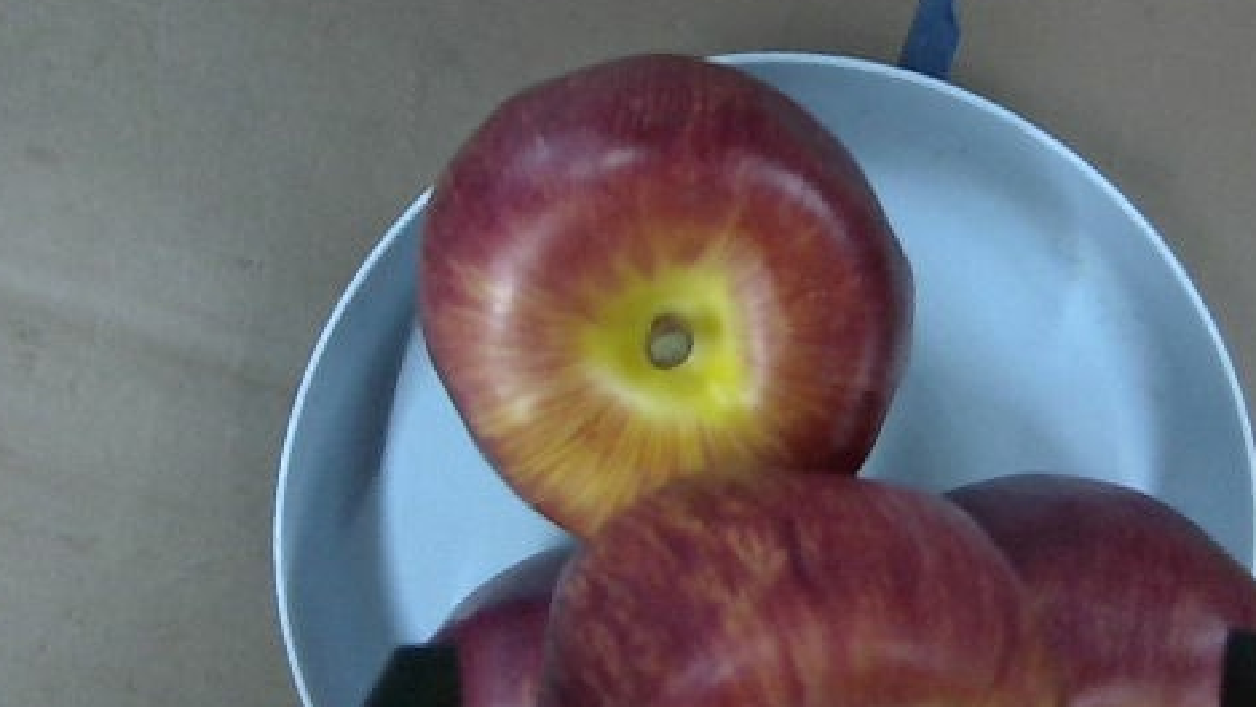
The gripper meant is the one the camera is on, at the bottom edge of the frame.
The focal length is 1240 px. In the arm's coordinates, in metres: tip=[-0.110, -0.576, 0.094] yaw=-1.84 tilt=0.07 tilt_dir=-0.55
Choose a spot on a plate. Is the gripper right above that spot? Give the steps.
Plate: pixel (1067, 352)
Spot straight below the gripper: (836, 673)
Gap right in the picture ≈ 0.052 m
Gap up in the picture ≈ 0.029 m
Picture right, in the arm's axes = (cos(yaw), sin(yaw)) = (cos(-1.84), sin(-1.84)) = (-0.266, -0.964)
Picture up, in the arm's axes = (-sin(yaw), cos(yaw)) = (0.964, -0.266)
Move = gap right × picture right + gap up × picture up = 0.052 × (-0.266, -0.964) + 0.029 × (0.964, -0.266) = (0.014, -0.058) m
Goal = tip + move = (-0.110, -0.576) + (0.014, -0.058) = (-0.096, -0.634) m
Distance to move = √(0.014² + (-0.058)²) = 0.060 m
Lined up (within 0.02 m)? 0.060 ≥ 0.02, so no
